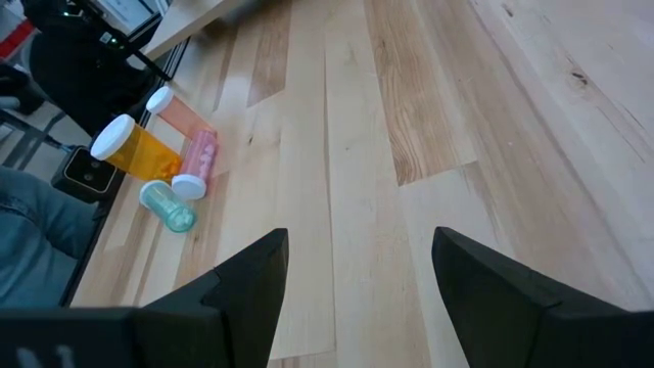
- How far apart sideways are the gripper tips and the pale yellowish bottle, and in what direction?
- Estimate: 18.3 cm left.
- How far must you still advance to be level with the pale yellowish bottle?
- It's 17.5 cm.
